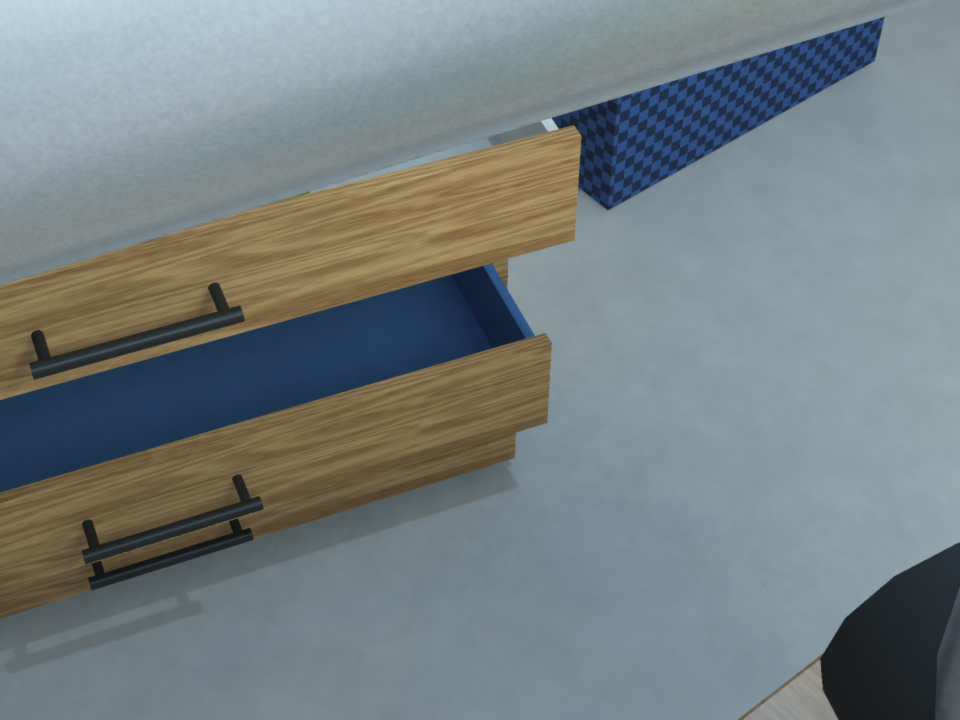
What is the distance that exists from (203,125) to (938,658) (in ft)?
1.166

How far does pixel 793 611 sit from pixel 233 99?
4.121 ft

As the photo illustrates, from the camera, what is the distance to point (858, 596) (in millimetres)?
1412

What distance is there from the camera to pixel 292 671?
4.454 feet

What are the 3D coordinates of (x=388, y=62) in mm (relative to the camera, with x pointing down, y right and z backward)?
(-37, -11, -207)

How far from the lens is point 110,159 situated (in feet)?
0.676

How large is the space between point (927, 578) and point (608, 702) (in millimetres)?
856

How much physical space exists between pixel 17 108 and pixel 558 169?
3.092ft

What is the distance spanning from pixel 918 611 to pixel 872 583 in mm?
944

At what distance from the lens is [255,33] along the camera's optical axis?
0.201m

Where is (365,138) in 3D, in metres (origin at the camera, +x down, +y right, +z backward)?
(-0.029, -0.015, -0.219)

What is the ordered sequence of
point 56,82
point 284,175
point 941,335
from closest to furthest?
point 56,82, point 284,175, point 941,335

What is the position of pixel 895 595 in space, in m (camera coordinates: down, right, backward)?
(0.073, 0.128, -0.513)

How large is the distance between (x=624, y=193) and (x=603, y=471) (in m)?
0.364

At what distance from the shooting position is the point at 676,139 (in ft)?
5.715

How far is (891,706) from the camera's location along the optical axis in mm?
504

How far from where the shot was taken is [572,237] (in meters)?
1.183

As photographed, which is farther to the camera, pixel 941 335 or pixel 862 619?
pixel 941 335

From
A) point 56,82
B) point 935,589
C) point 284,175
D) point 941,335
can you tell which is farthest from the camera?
point 941,335

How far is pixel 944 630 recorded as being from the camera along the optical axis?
500mm

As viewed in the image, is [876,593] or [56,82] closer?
[56,82]

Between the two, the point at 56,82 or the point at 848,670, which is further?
the point at 848,670

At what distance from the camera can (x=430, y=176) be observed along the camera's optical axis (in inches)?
42.84
